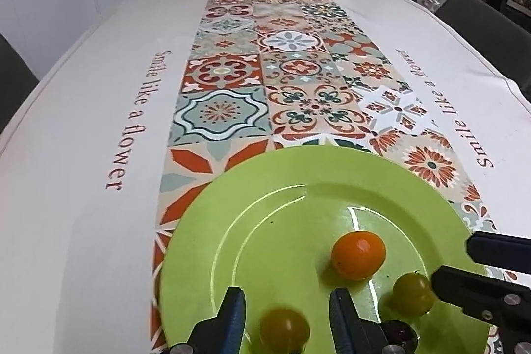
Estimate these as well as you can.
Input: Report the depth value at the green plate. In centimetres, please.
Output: ~21 cm.
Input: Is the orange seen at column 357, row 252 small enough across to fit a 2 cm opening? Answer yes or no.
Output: No.
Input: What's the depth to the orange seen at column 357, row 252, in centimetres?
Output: ~18 cm.
